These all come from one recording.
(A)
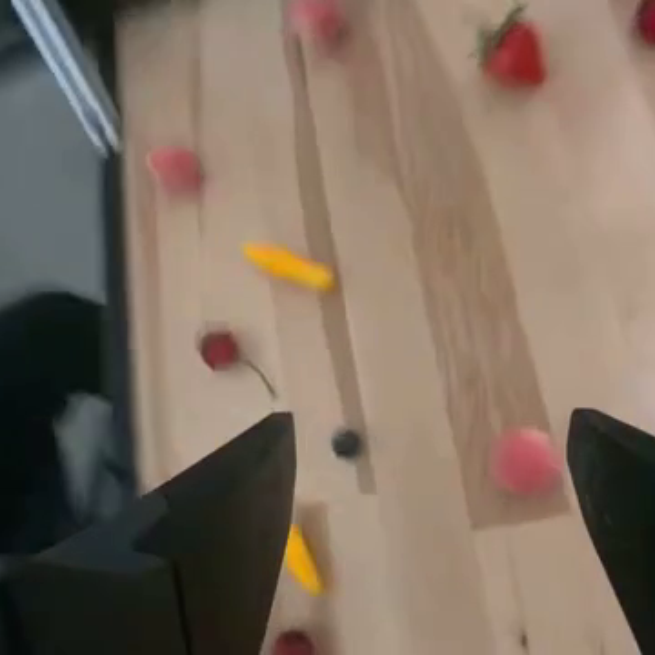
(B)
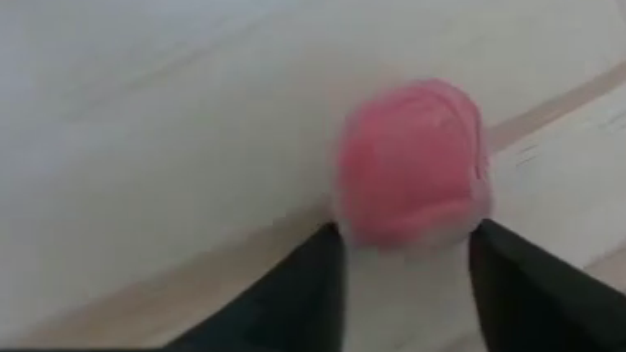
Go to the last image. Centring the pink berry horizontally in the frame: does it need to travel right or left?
Left.
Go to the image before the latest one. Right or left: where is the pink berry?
Right.
